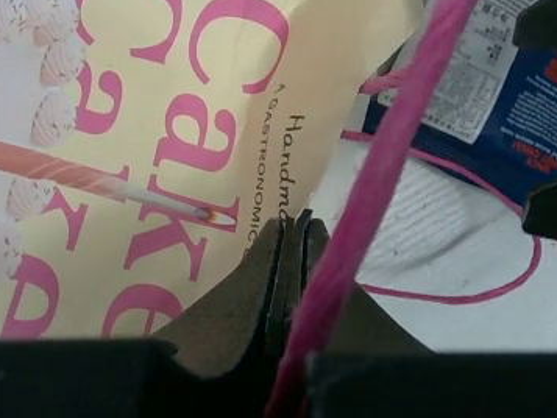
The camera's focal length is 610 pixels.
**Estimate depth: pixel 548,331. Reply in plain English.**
That's 34.4 centimetres.

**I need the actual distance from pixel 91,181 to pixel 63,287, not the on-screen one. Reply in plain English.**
Around 3.0 centimetres, point to point.

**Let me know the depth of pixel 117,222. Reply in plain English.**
About 17.1 centimetres from the camera.

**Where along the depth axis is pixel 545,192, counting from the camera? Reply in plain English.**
13.8 centimetres, roughly.

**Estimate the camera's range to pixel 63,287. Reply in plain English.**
17.2 centimetres or so.

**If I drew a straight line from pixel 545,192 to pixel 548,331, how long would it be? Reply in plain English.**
Straight line: 23.8 centimetres.

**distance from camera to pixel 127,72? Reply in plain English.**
Depth: 17.2 centimetres.

